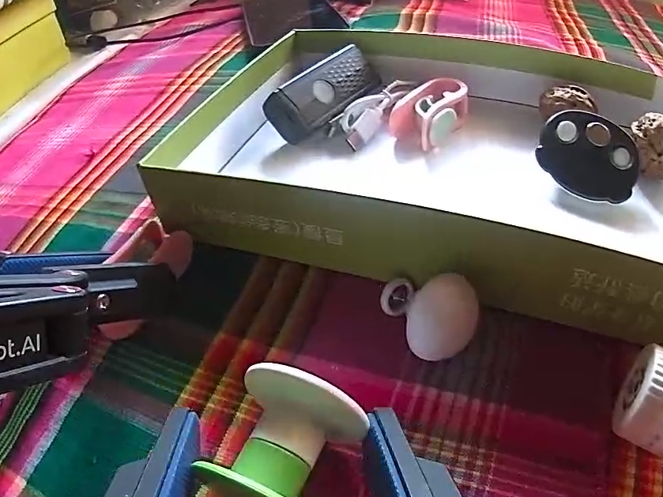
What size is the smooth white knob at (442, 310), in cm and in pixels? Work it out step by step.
True size ≈ 2.4 cm
Opposite edges: (442, 274), (442, 360)
Size in the image = 360 − 274 = 86 px
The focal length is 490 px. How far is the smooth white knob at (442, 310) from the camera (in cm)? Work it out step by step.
Distance = focal length × true size ÷ size in the image = 490 × 2.4 ÷ 86 = 13.7 cm
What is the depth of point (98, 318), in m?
0.14
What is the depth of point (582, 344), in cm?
13.1
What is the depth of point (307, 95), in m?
0.21
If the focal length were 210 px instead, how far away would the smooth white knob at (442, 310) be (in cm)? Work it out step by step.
Distance = focal length × true size ÷ size in the image = 210 × 2.4 ÷ 86 = 5.9 cm
